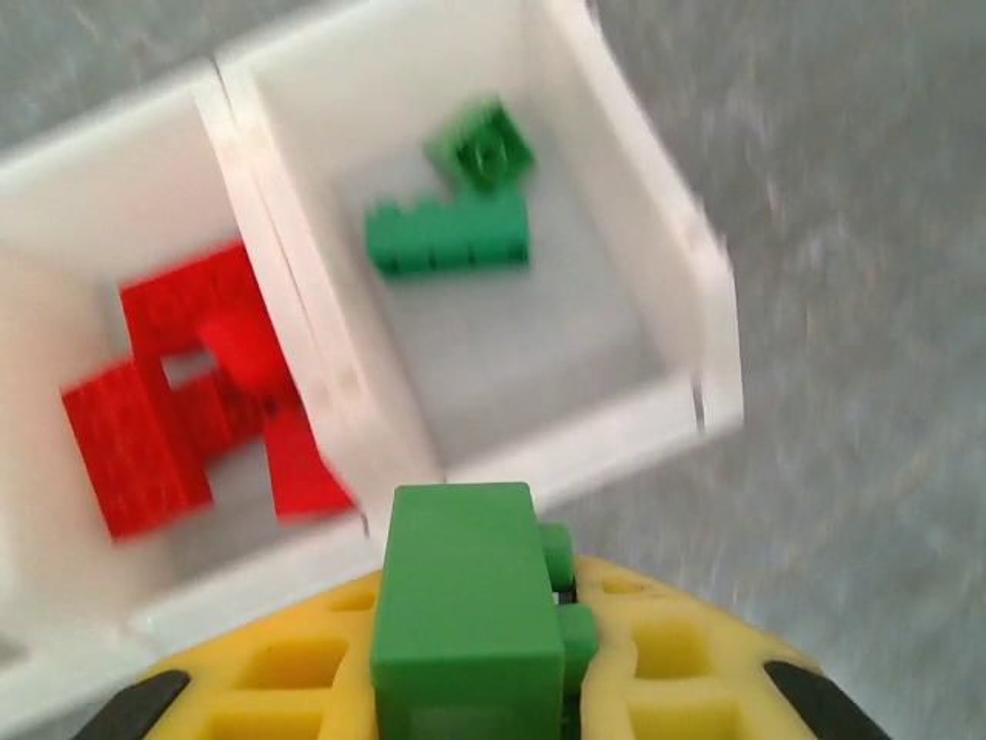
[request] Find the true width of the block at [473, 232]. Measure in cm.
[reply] Approximately 2.6 centimetres.
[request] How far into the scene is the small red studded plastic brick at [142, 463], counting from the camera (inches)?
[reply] I'd say 8.7 inches.
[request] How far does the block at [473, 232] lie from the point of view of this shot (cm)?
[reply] It's 23.1 centimetres away.
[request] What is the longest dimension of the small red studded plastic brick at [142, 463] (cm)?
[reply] close to 6.1 centimetres
